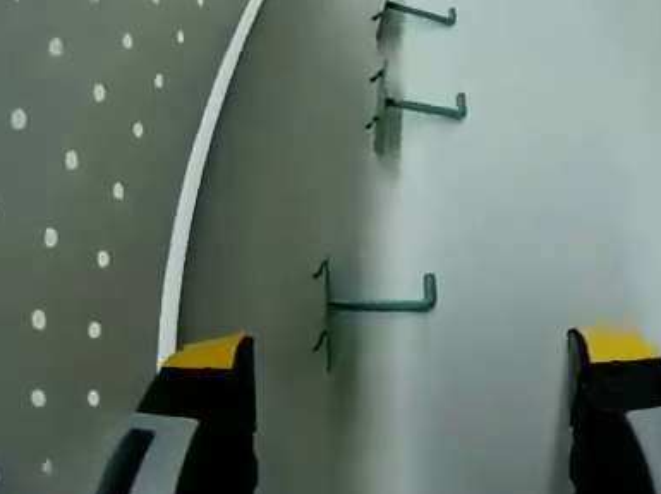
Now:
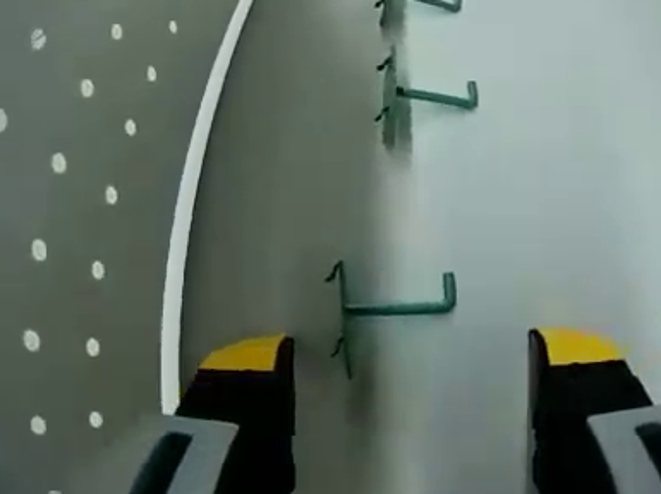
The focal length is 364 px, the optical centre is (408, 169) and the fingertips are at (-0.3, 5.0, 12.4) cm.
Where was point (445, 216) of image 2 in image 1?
[430, 220]
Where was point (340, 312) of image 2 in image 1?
[325, 307]
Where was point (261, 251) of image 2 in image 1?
[255, 248]
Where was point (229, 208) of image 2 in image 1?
[227, 208]
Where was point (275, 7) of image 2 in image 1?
[278, 21]
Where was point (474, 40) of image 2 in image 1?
[468, 52]
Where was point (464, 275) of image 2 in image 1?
[447, 276]
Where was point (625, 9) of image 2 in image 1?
[622, 24]
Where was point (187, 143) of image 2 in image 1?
[191, 146]
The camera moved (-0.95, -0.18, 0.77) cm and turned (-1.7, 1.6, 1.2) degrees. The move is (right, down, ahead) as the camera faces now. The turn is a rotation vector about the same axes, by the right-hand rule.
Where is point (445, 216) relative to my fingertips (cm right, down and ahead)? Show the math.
Match in image 1: (430, 220)
Lens distortion: small
With the camera's turn undone = (430, 220) rotated by (1.7, -1.6, -1.2) degrees = (421, 209)
Disparity in x = 421 − 445 = -24 px
Pixels from centre = 421 − 408 = 13 px
Depth = (focal length × move right − pixels from centre × move ahead) / disparity = (364 × (-0.95) − 13 × 0.77) / (-24) = (-345.8 − 10.01) / (-24) = -355.81 / (-24) = 14.8 cm
Right of the camera = (x − centre x) × depth / focal length = (445 − 408) × 14.8 / 364 = 1.5 cm
Down from the camera = (y − centre y) × depth / focal length = (216 − 169) × 14.8 / 364 = 1.9 cm
From the fingertips = (right, down, depth) − fingertips = (1.5, 1.9, 14.8) − (-0.3, 5.0, 12.4) = (1.8, -3.1, 2.4) cm
Would closing now pinch that exact spot? no
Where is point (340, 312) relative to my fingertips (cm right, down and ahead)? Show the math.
Match in image 1: (325, 307)
Lens distortion: too large to triangulate
Depth by eye ≈ 12.6 cm
Right of the camera ≈ -2.5 cm
Down from the camera ≈ 5.3 cm
From the fingertips = (right, down, depth) − fingertips = (-2.5, 5.3, 12.6) − (-0.3, 5.0, 12.4) = (-2.2, 0.3, 0.2) cm
Would closing now pinch that exact spot? maybe
